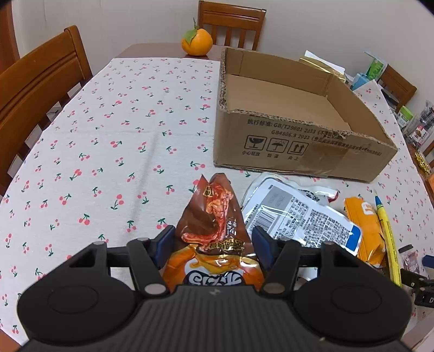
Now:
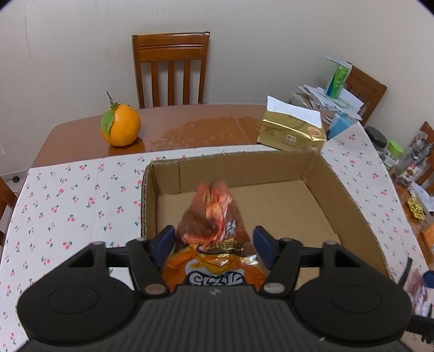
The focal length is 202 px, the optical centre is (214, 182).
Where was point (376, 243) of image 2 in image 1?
[374, 117]
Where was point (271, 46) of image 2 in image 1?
[318, 33]
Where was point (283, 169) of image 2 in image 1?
[310, 81]
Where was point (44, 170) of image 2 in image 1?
[127, 60]
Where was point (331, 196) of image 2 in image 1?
[343, 99]
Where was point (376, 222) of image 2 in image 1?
hidden
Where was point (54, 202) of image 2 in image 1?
[137, 72]
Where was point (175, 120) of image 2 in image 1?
hidden
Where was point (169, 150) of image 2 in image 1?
hidden
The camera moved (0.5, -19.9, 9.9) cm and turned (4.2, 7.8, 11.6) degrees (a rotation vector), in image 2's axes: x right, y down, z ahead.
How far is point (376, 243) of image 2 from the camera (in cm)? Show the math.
In image 1: (374, 117)
Lens distortion: too large to triangulate
Depth by eye ≈ 16.9 cm
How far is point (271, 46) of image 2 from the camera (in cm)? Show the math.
In image 1: (318, 33)
Lens distortion: too large to triangulate
Depth by eye ≈ 92.9 cm
